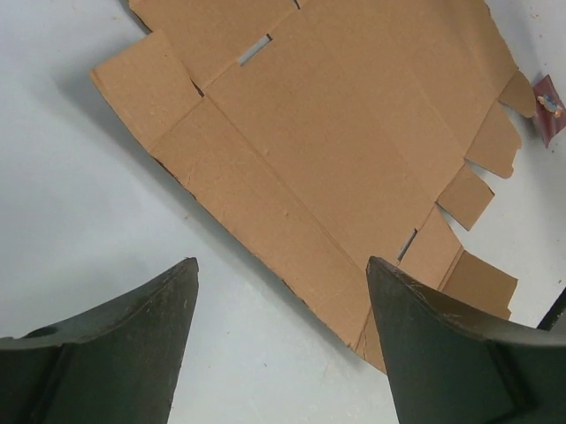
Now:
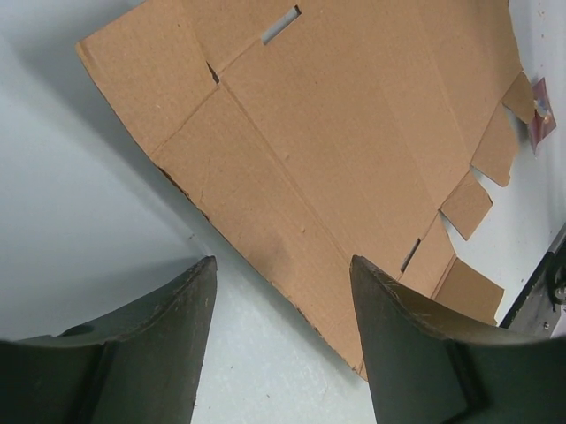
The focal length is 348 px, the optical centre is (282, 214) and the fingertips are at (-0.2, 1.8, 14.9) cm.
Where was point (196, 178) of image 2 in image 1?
[185, 167]
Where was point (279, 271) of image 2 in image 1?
[263, 245]
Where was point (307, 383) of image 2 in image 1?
[305, 359]
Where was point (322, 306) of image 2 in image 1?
[308, 281]
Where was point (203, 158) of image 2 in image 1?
[191, 152]
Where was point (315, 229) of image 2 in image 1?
[299, 214]
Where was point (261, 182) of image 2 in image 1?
[244, 172]
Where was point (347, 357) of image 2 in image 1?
[340, 333]
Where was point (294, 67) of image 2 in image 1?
[268, 81]
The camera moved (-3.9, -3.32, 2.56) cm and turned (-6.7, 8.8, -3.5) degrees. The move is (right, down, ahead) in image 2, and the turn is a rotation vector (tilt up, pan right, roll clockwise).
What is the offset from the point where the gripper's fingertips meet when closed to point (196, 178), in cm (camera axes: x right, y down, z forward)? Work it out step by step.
Match in image 1: (185, 167)
Lens distortion: small
Without the rotation = (185, 167) rotated by (6.7, -8.8, 3.5) degrees = (126, 113)
Disparity in x = 126 - 196 = -70 px
Pixels from centre = 126 - 282 = -156 px
Depth = (focal length * move right - pixels from centre * move ahead) / disparity = (348 * (-3.9) - (-156) * 2.56) / (-70) = (-1357.2 - (-399.36)) / (-70) = -957.84 / (-70) = 13.7 cm
Right of the camera = (x - centre x) * depth / focal length = (196 - 282) * 13.7 / 348 = -3.4 cm
Down from the camera = (y - centre y) * depth / focal length = (178 - 214) * 13.7 / 348 = -1.4 cm
From the fingertips = (right, down, depth) - fingertips = (-3.4, -1.4, 13.7) - (-0.2, 1.8, 14.9) = (-3.2, -3.2, -1.2) cm
Between the fingers? no
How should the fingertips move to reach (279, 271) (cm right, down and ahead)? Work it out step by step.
Match in image 1: (263, 245)
Lens distortion: small
Without the rotation = (263, 245) rotated by (6.7, -8.8, 3.5) degrees = (208, 201)
Disparity in x = 208 - 279 = -71 px
Pixels from centre = 208 - 282 = -74 px
Depth = (focal length * move right - pixels from centre * move ahead) / disparity = (348 * (-3.9) - (-74) * 2.56) / (-71) = (-1357.2 - (-189.44)) / (-71) = -1167.76 / (-71) = 16.4 cm
Right of the camera = (x - centre x) * depth / focal length = (279 - 282) * 16.4 / 348 = -0.1 cm
Down from the camera = (y - centre y) * depth / focal length = (271 - 214) * 16.4 / 348 = 2.7 cm
From the fingertips = (right, down, depth) - fingertips = (-0.1, 2.7, 16.4) - (-0.2, 1.8, 14.9) = (0.1, 0.9, 1.5) cm
Between the fingers? maybe
